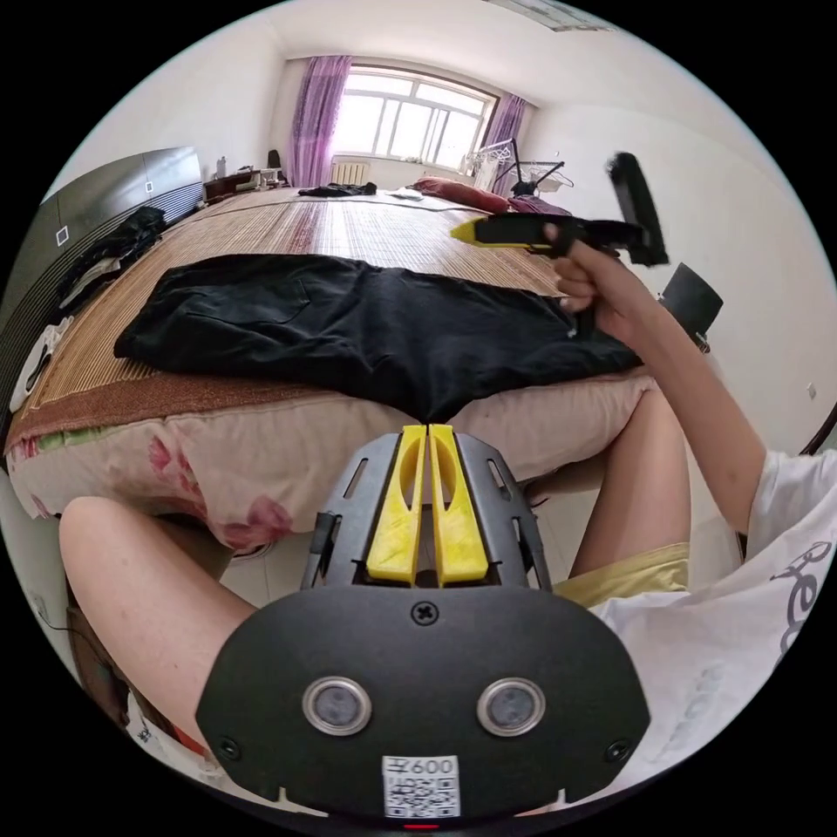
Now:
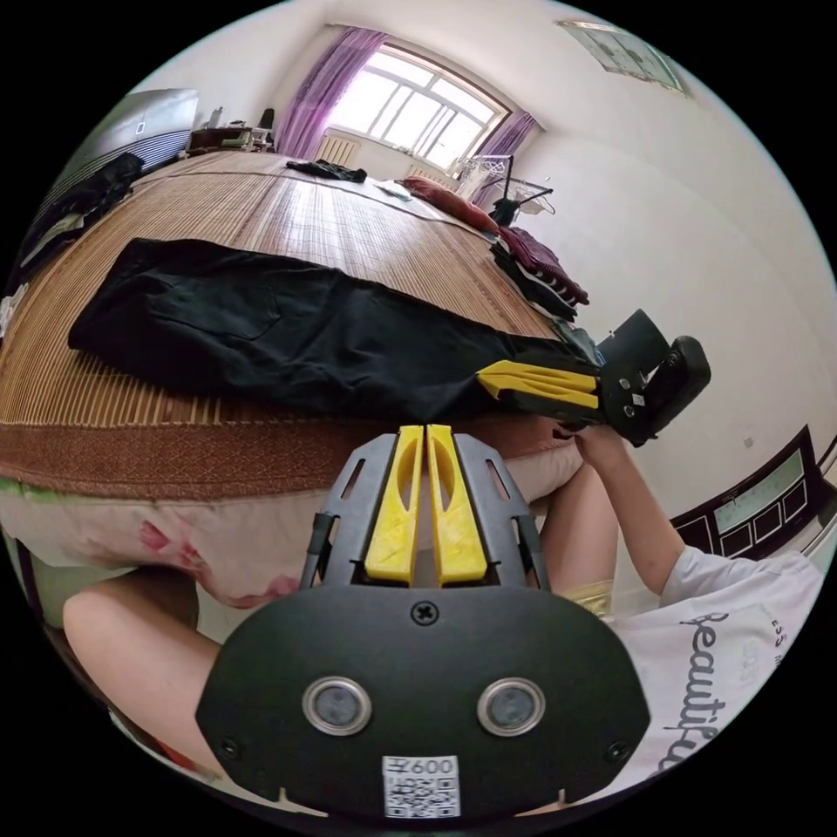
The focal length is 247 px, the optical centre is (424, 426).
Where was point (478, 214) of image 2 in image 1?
[493, 198]
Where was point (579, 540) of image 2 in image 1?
[642, 494]
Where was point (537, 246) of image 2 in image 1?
[549, 207]
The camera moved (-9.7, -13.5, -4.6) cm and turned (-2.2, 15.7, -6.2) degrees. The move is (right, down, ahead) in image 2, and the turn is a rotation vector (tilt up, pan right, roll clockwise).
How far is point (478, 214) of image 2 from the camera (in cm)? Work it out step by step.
Same point in image 1: (493, 198)
Lens distortion: too large to triangulate
Depth by eye ≈ 168.1 cm
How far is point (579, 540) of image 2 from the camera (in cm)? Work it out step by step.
Same point in image 1: (642, 494)
Lens distortion: too large to triangulate
Depth by eye ≈ 54.0 cm
